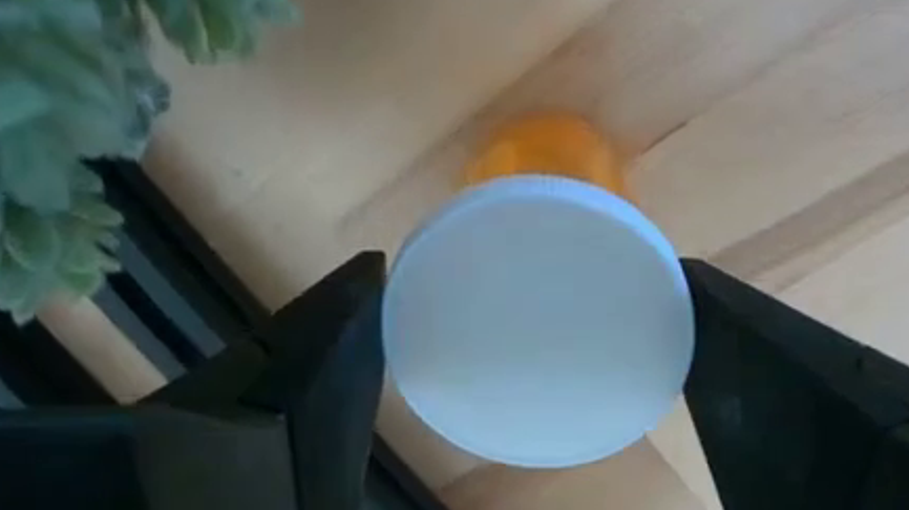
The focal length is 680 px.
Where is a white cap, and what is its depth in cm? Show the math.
Location: (540, 326)
Edge pixels: (383, 322), (693, 322)
Apparent size = 693 - 383 = 310 px
Real size ~ 4.0 cm
Distance from the camera = focal length * real size / apparent size = 680 * 4.0 / 310 = 8.8 cm
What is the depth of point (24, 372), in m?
0.161
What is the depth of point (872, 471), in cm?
5.9
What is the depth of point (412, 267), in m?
0.088
